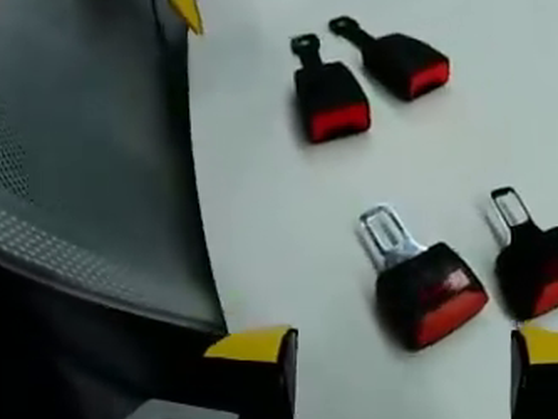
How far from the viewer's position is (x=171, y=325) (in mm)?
211

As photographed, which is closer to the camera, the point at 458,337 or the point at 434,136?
the point at 458,337

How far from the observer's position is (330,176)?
0.255 metres

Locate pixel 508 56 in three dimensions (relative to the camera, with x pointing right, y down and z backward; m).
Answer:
(0.237, -0.162, -0.293)

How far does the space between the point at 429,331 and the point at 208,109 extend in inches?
10.22

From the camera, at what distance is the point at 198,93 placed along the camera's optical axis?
0.336 metres

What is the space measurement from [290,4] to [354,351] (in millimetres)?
408

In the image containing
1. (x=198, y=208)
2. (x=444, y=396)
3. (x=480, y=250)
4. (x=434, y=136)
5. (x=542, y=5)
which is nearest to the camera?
(x=444, y=396)

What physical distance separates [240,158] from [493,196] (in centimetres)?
19.2

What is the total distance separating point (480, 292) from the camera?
0.546ft

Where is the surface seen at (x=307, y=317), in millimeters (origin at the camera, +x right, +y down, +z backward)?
(14, 65, -207)

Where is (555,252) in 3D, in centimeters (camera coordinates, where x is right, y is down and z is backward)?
(15.4, 3.1, -15.8)

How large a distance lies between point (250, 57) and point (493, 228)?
0.287m

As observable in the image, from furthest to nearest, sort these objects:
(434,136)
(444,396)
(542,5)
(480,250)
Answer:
(542,5)
(434,136)
(480,250)
(444,396)

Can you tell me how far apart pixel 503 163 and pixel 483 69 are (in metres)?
0.123

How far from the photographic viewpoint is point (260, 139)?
0.940ft

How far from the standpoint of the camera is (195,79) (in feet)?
1.144

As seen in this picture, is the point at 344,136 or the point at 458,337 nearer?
the point at 458,337

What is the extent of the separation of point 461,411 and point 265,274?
144mm

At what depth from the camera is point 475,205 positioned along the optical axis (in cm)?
21.9

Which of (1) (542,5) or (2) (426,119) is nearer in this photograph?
(2) (426,119)

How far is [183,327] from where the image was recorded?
0.708 ft

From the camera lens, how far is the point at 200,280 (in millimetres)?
244
